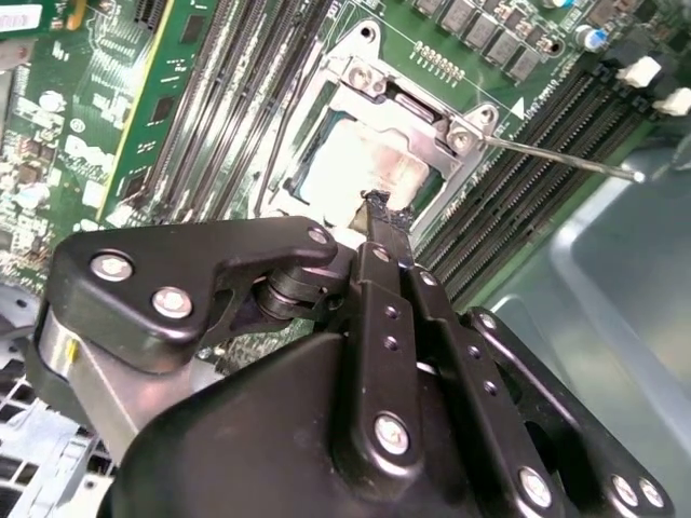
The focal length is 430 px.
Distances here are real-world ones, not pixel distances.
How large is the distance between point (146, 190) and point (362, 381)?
146 mm

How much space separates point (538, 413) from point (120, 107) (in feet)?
0.58

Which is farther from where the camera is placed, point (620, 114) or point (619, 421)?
point (620, 114)

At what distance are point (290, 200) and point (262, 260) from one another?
91 millimetres

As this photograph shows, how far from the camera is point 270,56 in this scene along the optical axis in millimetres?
155

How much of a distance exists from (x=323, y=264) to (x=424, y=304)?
0.03 metres

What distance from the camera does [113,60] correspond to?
15.8 cm

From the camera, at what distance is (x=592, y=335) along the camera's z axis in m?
0.16

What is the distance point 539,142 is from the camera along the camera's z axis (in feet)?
0.57

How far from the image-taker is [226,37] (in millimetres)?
150

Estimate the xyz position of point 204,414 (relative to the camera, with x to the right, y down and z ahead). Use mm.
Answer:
(-19, 22, 59)

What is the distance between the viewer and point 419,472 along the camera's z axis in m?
0.06

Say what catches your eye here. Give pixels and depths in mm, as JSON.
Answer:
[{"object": "lever", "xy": [563, 157], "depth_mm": 127}]

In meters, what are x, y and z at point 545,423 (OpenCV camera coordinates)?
(0.046, 0.038, 0.097)

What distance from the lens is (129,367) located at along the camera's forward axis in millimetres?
69

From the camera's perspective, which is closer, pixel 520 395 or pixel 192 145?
pixel 520 395

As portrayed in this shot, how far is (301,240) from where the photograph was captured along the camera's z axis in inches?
4.24

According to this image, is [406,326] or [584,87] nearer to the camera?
[406,326]
